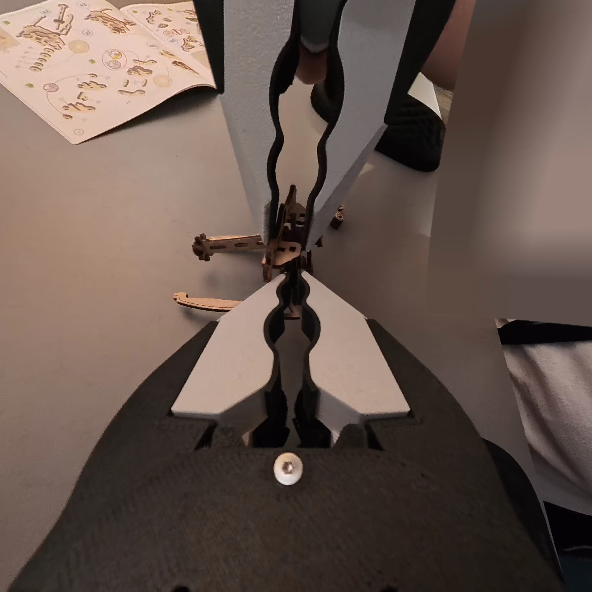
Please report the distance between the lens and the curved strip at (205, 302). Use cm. 15.3 centimeters
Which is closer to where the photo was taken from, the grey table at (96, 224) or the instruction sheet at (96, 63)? the grey table
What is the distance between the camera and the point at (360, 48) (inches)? 3.6 inches
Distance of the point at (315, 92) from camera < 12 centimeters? no
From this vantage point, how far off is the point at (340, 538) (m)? 0.041 meters
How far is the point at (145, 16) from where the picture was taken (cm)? 26.8 centimeters
